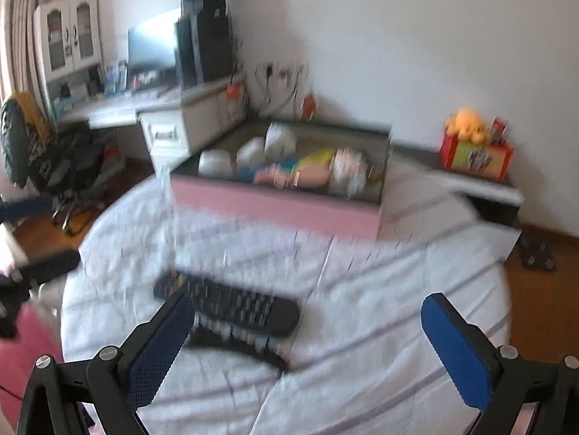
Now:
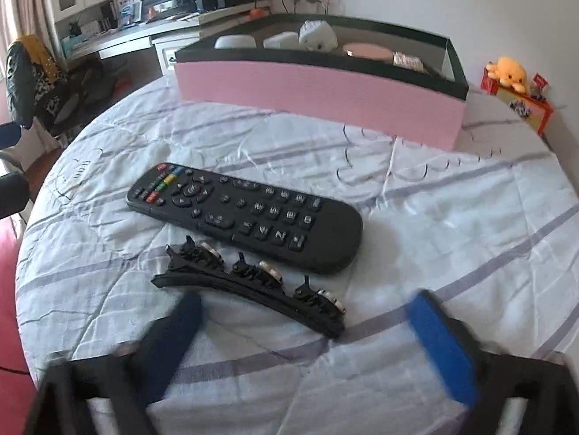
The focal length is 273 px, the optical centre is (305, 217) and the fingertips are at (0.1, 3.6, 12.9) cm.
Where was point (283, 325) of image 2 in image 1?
[255, 366]
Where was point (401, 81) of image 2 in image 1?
[334, 207]
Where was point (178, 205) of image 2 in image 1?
[190, 301]
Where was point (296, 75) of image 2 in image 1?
[260, 201]
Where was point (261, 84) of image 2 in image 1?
[236, 203]
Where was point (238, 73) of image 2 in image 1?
[219, 194]
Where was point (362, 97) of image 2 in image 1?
[307, 215]
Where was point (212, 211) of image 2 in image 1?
[212, 305]
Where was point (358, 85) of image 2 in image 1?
[304, 208]
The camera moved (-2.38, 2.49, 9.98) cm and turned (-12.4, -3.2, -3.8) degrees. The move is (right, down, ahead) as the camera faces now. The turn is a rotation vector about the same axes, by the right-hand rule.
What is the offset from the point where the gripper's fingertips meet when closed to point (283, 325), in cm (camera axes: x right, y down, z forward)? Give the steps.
Same point in image 1: (255, 366)
Lens distortion: too large to triangulate
Estimated depth ≈ 10.8 cm
Right of the camera ≈ -0.9 cm
Down from the camera ≈ 4.5 cm
From the fingertips = (right, down, depth) − fingertips = (-0.9, 4.5, 10.8) − (0.1, 3.6, 12.9) = (-1.0, 0.9, -2.1) cm
Between the fingers? yes
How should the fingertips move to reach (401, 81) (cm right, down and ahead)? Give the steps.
Same point in image 1: (334, 207)
Lens distortion: too large to triangulate
Estimated depth ≈ 17.0 cm
Right of the camera ≈ 6.9 cm
Down from the camera ≈ -9.8 cm
From the fingertips = (right, down, depth) − fingertips = (6.9, -9.8, 17.0) − (0.1, 3.6, 12.9) = (6.8, -13.4, 4.1) cm
Between the fingers? no
